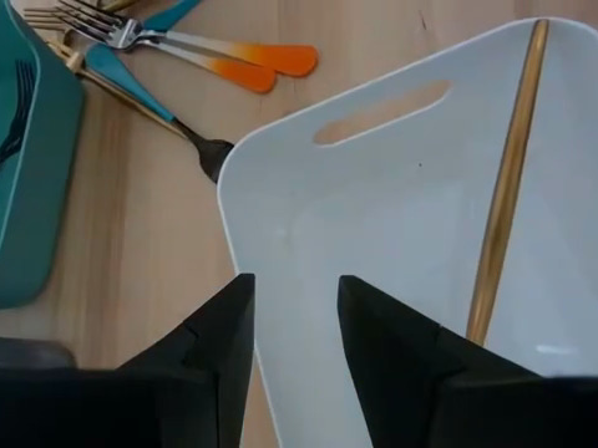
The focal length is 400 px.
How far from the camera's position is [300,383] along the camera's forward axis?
20.7 centimetres

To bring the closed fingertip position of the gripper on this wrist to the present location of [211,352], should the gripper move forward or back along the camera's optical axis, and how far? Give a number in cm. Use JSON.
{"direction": "back", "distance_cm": 4.7}

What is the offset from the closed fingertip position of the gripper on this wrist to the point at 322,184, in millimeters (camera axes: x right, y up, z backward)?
(11, 42, -115)

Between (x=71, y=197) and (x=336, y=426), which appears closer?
(x=336, y=426)

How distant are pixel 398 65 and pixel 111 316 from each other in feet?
0.761

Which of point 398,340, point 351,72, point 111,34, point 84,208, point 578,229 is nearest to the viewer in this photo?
point 398,340

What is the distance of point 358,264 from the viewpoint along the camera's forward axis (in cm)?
21.9

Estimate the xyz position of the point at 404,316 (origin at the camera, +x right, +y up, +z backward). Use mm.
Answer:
(20, -18, -81)

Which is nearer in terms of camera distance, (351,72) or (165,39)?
(351,72)

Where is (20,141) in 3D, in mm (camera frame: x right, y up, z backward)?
(-211, 63, -288)

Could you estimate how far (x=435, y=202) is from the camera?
0.217 m

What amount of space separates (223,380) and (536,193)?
19.7cm

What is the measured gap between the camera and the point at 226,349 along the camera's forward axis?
0.065m

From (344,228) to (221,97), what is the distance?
12.1 centimetres

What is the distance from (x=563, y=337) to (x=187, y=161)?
0.224 m

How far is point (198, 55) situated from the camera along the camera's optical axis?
0.273 meters

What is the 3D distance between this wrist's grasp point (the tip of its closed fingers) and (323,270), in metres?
0.113

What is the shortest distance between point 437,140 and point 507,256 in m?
0.067

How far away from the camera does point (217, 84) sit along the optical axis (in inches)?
10.51

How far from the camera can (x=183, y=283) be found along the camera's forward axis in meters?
0.240

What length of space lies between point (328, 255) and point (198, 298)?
81 millimetres

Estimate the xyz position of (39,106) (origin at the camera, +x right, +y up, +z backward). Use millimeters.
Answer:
(-161, 73, -237)

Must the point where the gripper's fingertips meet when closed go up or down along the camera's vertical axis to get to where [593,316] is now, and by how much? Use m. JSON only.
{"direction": "down", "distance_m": 0.022}

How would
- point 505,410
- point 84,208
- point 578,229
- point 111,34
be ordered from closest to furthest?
point 505,410 → point 578,229 → point 84,208 → point 111,34

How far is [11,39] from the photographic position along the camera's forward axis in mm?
263

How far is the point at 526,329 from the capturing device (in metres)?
0.195
